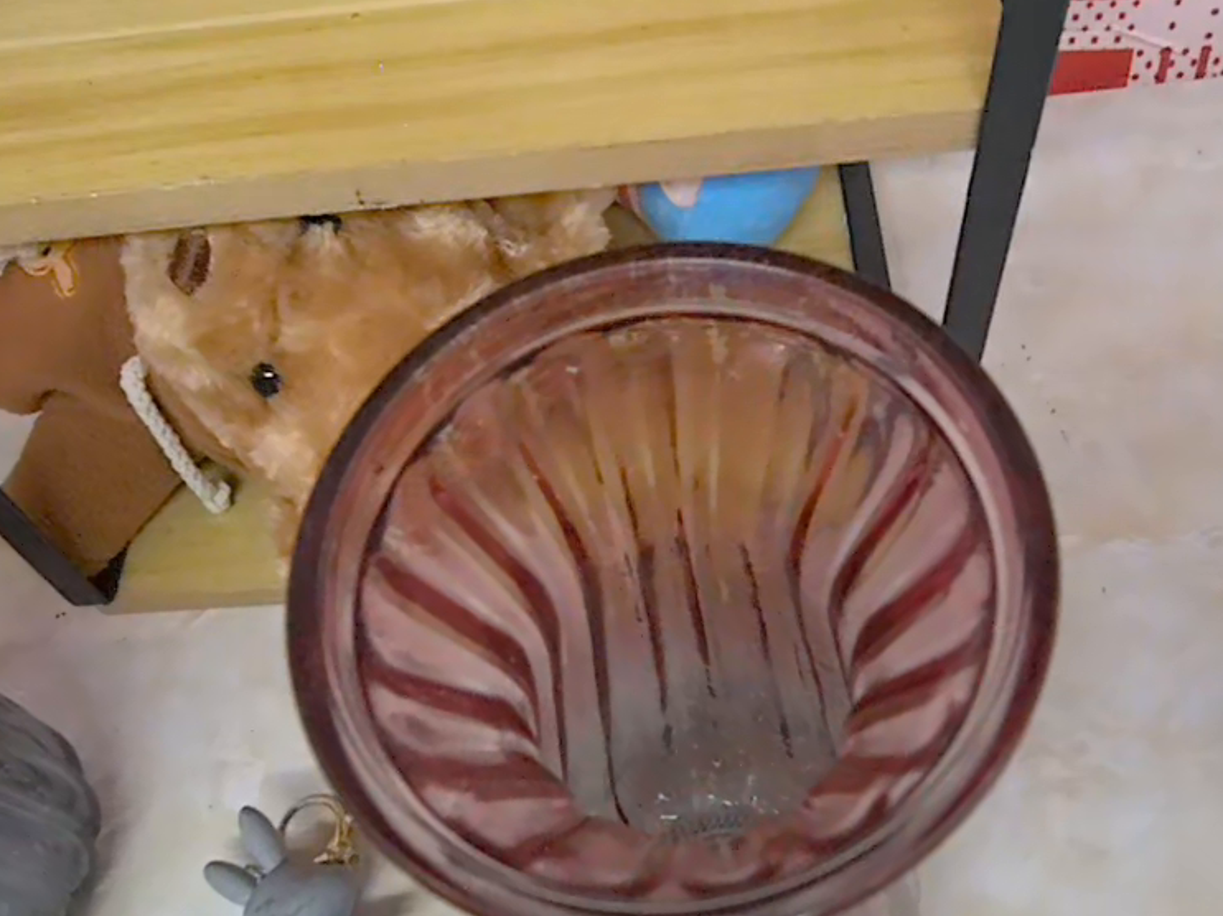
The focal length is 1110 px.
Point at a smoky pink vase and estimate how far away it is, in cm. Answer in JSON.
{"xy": [678, 577], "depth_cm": 19.5}
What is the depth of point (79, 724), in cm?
37.6
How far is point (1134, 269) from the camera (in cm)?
44.4
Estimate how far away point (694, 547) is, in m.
0.192
